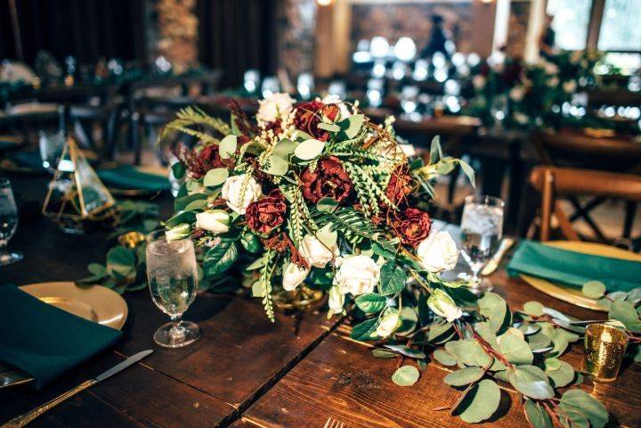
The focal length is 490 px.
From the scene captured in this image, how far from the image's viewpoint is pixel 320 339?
0.85 m

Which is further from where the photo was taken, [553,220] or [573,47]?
[573,47]

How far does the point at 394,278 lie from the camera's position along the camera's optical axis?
75 centimetres

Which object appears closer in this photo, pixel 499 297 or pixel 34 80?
pixel 499 297

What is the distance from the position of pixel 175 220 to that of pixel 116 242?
39 cm

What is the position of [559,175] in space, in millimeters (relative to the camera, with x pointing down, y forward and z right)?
(-125, 1579, 769)

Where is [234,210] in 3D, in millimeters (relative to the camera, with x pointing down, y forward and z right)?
(-5, 821, -144)

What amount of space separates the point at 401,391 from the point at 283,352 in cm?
20

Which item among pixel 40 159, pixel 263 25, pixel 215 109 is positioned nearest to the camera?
pixel 40 159

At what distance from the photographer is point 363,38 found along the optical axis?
9086 millimetres

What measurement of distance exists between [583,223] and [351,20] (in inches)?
258

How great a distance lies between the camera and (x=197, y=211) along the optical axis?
88 cm

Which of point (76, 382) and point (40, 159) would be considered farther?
point (40, 159)

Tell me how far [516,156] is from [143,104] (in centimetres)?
288

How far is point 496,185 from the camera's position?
3266 millimetres

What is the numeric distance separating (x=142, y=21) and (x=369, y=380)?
7.12 meters

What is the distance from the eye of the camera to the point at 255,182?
31.6 inches

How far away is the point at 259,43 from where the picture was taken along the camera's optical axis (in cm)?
873

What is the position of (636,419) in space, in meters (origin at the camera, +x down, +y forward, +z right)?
(0.28, 0.67, 0.43)

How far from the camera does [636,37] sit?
6.95 metres

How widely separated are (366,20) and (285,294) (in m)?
8.89

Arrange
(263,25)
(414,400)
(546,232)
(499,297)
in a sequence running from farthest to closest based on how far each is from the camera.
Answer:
(263,25) → (546,232) → (499,297) → (414,400)

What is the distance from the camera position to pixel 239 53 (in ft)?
27.3
